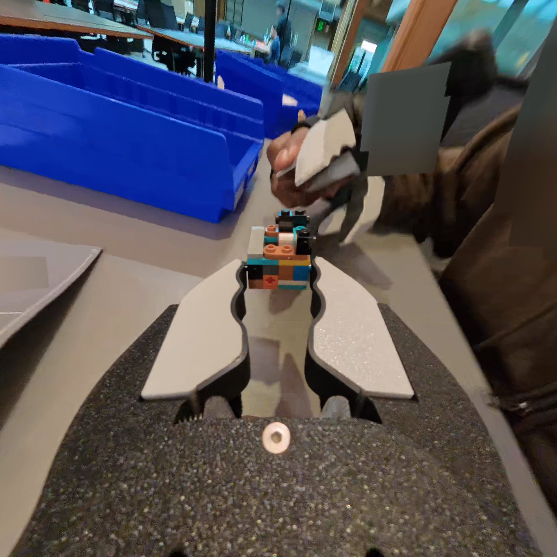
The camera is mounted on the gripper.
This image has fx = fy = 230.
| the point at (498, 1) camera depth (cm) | 328.4 |
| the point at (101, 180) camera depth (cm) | 26.2 |
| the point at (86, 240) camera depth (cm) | 22.1 |
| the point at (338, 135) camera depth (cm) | 17.5 |
